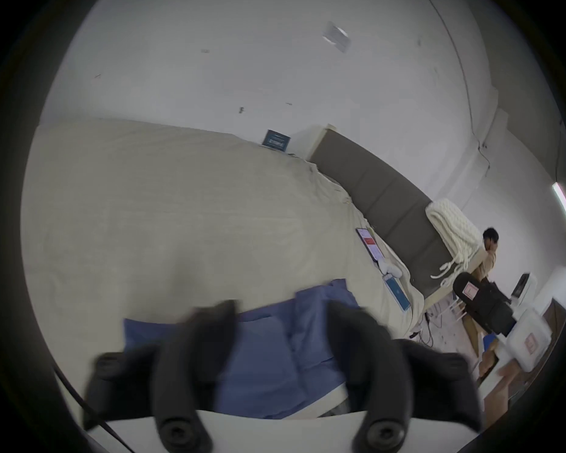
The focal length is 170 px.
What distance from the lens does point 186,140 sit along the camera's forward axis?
2.012ft

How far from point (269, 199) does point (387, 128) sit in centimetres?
158.5

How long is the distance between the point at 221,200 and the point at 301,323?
0.342 metres

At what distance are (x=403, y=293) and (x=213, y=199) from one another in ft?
2.325

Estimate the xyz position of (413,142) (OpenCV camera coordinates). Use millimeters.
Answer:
(1599, -1033, 1550)

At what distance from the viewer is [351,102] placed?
103.7 centimetres

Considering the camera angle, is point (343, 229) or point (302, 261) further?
point (343, 229)

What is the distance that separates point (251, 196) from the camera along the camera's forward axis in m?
0.507

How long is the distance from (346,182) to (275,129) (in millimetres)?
594

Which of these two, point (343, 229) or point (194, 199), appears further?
point (343, 229)

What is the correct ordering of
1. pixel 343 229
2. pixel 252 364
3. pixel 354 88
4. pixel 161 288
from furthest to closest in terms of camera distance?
pixel 354 88 → pixel 343 229 → pixel 161 288 → pixel 252 364

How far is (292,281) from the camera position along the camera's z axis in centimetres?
35.3

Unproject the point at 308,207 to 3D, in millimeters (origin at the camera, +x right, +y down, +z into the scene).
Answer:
(93, -70, 622)

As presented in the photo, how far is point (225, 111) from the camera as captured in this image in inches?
33.18

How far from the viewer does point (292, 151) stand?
1.217 metres

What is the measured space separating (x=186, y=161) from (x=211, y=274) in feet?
1.359

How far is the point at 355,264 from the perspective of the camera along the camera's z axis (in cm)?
50.3

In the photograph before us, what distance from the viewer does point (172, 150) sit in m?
0.501

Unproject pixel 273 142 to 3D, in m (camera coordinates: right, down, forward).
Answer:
(-0.066, -0.588, 1.109)

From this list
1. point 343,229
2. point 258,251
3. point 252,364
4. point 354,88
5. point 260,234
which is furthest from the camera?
point 354,88

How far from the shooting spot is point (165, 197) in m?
0.337

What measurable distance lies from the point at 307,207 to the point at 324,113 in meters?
0.907

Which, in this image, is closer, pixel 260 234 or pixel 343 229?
pixel 260 234
